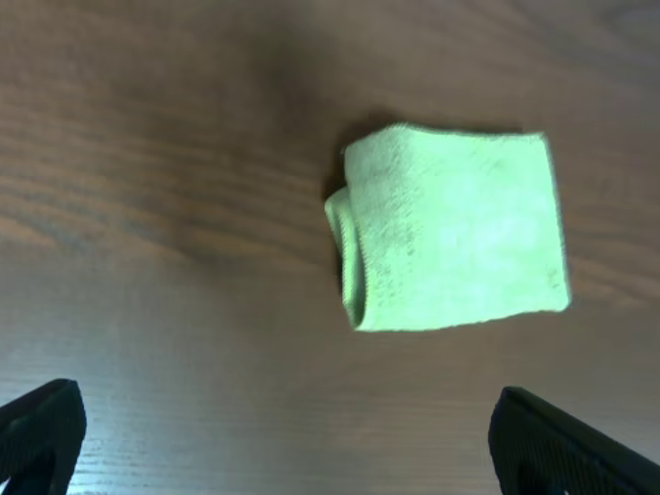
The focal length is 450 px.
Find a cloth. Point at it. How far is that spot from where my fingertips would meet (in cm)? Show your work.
Where the fingertips would meet: at (279, 406), depth ~ 9.5 cm
Cloth: at (443, 211), depth ~ 27.0 cm
Forward = object depth - fingertip depth = 27.0 - 9.5 = 17.5 cm
Right of the fingertips ~ 9.7 cm
Down from the fingertips ~ -5.6 cm
Total distance = sqrt(forward**2 + right**2 + down**2) = sqrt(17.5**2 + 9.7**2 + (-5.6)**2) = 20.8 cm
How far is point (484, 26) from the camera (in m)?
0.343
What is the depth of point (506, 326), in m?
0.323
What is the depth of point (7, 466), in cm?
7.2
